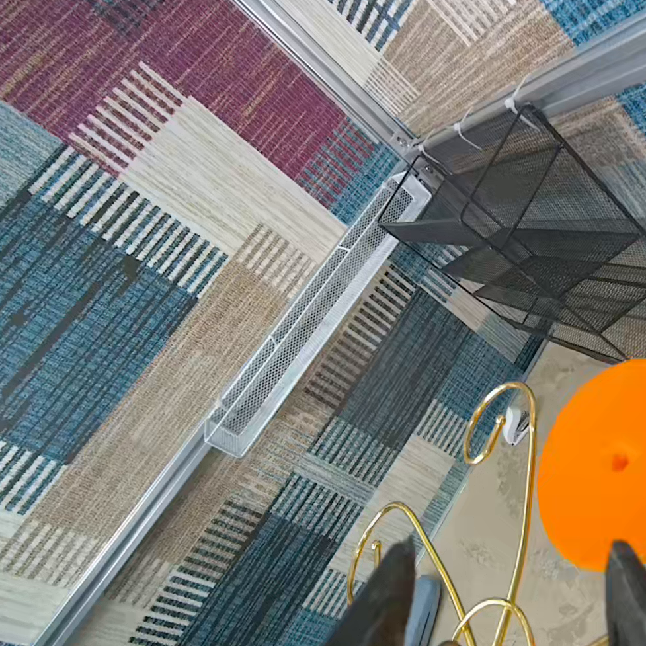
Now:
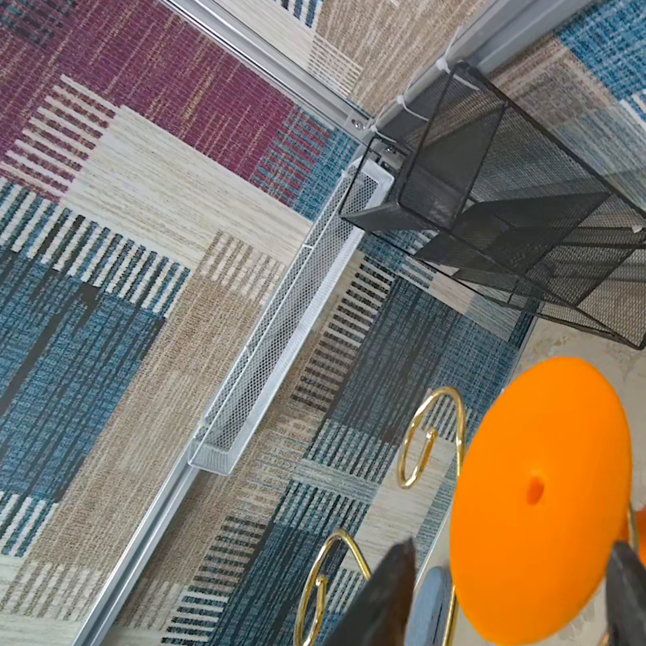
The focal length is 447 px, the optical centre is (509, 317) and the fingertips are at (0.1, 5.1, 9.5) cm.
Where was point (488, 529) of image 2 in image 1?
[574, 486]
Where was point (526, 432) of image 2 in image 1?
[605, 416]
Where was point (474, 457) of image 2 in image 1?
[552, 436]
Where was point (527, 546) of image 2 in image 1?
[611, 499]
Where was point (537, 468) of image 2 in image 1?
[622, 444]
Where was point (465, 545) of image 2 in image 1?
[551, 498]
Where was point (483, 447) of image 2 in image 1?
[561, 428]
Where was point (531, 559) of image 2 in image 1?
[616, 508]
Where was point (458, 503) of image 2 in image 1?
[542, 469]
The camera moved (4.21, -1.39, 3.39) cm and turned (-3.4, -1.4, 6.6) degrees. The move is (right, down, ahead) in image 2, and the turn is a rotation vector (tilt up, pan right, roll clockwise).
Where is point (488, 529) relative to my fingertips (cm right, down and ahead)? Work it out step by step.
Same point in image 1: (574, 486)
Lens distortion: small
Without the rotation = (574, 486) rotated by (3.4, 1.4, -6.6) degrees = (601, 448)
Disparity in x = 601 − 488 = 113 px
Pixels from centre = 601 − 509 = 92 px
Depth = (focal length × move right − pixels from centre × move ahead) ÷ disparity = (447 × 4.21 − 92 × 3.39) ÷ 113 = (1881.87 − 311.88) ÷ 113 = 1569.99 ÷ 113 = 13.9 cm
Right of the camera ≈ -0.6 cm
Down from the camera ≈ 6.2 cm
Offset = (right, down, depth) − fingertips = (-0.6, 6.2, 13.9) − (0.1, 5.1, 9.5) = (-0.7, 1.1, 4.4) cm
Between the fingers? no
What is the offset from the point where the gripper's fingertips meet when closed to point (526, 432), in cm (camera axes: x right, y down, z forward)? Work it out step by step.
Same point in image 1: (605, 416)
Lens distortion: small
Without the rotation = (605, 416) rotated by (3.4, 1.4, -6.6) degrees = (625, 377)
Disparity in x = 625 − 526 = 99 px
Pixels from centre = 625 − 509 = 116 px
Depth = (focal length × move right − pixels from centre × move ahead) ÷ disparity = (447 × 4.21 − 116 × 3.39) ÷ 99 = (1881.87 − 393.24) ÷ 99 = 1488.63 ÷ 99 = 15.0 cm
Right of the camera ≈ 0.6 cm
Down from the camera ≈ 3.6 cm
Offset = (right, down, depth) − fingertips = (0.6, 3.6, 15.0) − (0.1, 5.1, 9.5) = (0.5, -1.5, 5.5) cm
Between the fingers? no
